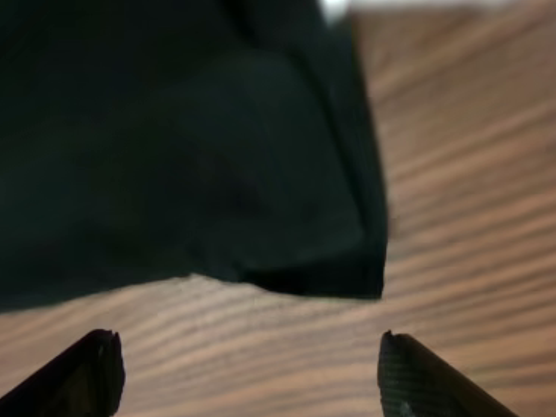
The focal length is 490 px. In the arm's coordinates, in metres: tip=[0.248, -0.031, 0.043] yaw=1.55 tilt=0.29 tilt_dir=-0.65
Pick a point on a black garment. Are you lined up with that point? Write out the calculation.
Black garment: pixel (70, 128)
Spot straight below the gripper: (286, 173)
Error right in the image: about -0.065 m
Error up in the image: about 0.007 m
Image right, in the arm's axes = (cos(yaw), sin(yaw)) = (cos(1.55), sin(1.55)) = (0.021, 1.000)
Image up, in the arm's axes = (-sin(yaw), cos(yaw)) = (-1.000, 0.021)
Move = error right * image right + error up * image up = -0.065 * (0.021, 1.000) + 0.007 * (-1.000, 0.021) = (-0.008, -0.065) m
Goal = tip + move = (0.248, -0.031) + (-0.008, -0.065) = (0.240, -0.096) m
Length of the move = sqrt((-0.008)^2 + (-0.065)^2) = 0.065 m
Lined up (within 0.02 m)? 0.065 >= 0.02, so no
